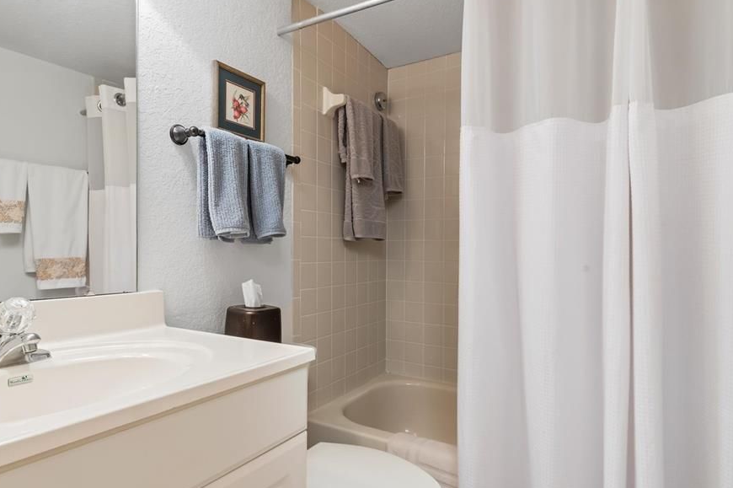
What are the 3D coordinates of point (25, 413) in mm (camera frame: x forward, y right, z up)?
(672, -552, -274)

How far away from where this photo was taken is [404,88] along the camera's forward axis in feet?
7.60

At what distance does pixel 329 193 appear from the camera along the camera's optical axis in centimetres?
183

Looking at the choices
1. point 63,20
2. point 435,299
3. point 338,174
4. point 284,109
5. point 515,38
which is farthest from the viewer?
point 435,299

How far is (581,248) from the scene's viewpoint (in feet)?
3.48

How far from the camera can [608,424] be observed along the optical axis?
38.2 inches

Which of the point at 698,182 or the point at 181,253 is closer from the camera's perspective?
the point at 698,182

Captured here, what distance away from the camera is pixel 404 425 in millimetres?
2123

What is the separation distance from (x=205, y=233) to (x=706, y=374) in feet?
4.05

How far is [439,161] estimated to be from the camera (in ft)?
7.29

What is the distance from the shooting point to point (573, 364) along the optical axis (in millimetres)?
1058

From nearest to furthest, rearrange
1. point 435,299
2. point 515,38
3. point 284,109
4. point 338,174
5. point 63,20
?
point 63,20 → point 515,38 → point 284,109 → point 338,174 → point 435,299

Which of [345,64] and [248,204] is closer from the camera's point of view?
[248,204]

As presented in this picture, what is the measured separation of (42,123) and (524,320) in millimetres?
1190

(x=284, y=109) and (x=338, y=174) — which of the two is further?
(x=338, y=174)

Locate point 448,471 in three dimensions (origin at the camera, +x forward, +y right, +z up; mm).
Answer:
(1307, 248, -692)

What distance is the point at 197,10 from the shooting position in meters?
1.24

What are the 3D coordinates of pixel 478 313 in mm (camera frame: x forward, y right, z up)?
(1140, 292, -182)

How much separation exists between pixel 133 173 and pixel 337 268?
0.98 meters

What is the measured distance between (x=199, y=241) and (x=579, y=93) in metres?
1.07

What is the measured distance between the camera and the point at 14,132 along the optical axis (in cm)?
85

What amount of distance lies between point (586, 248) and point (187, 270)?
105 centimetres

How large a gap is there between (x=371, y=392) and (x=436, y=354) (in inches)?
15.6
